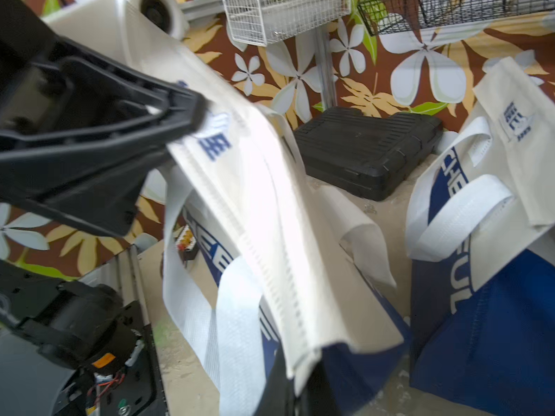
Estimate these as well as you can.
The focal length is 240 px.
Question: How much do I need to move up or down, in my own frame, to center the gripper on the bag @ column 515, row 202? Reply in plain English.
Answer: 2.7 cm up in the wrist view.

Question: sideways move needed to align with the white handle strap @ column 433, row 241? Reply in plain English.
Answer: Probably 11.4 cm to the right.

Question: Camera view: the bag @ column 515, row 202 left or right of the gripper? Reply in plain English.
Answer: Pretty sure it's right.

Question: How far away from the viewer does the white handle strap @ column 433, row 241 sit? Reply in plain English.
Answer: It's about 19.6 cm away.

Question: Camera-to-bag @ column 515, row 202 range? Reply in plain English.
Answer: I'd say 13.7 cm.

